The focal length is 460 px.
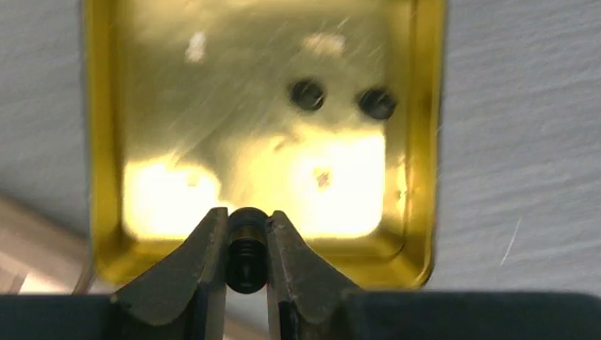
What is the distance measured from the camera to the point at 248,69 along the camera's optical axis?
0.264 metres

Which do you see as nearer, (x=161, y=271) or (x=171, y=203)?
(x=161, y=271)

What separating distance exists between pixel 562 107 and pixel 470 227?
0.286 ft

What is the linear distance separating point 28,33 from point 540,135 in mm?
308

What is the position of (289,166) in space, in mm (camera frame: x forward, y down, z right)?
(273, -2, -7)

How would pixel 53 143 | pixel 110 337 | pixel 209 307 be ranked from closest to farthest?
1. pixel 110 337
2. pixel 209 307
3. pixel 53 143

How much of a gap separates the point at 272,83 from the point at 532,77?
0.493ft

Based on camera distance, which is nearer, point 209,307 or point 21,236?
point 209,307

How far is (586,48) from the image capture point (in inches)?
10.97

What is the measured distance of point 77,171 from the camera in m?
0.266

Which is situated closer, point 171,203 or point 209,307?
point 209,307

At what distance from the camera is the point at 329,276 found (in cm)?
8.9

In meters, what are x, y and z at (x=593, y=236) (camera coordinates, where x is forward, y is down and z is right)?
(0.294, 0.040, 0.174)

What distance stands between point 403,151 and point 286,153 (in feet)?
0.224

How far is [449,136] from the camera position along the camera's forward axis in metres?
0.280

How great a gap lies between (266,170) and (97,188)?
0.313 ft

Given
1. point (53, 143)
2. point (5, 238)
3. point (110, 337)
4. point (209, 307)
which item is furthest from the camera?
point (53, 143)

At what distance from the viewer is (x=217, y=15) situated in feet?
0.849

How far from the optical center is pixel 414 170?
0.897 ft

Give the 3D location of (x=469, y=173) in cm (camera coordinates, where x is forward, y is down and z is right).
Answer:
(28.4, 0.2, 9.9)

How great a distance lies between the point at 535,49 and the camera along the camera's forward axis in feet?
0.908

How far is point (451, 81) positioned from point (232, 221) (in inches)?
6.81

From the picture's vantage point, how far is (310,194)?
10.86 inches
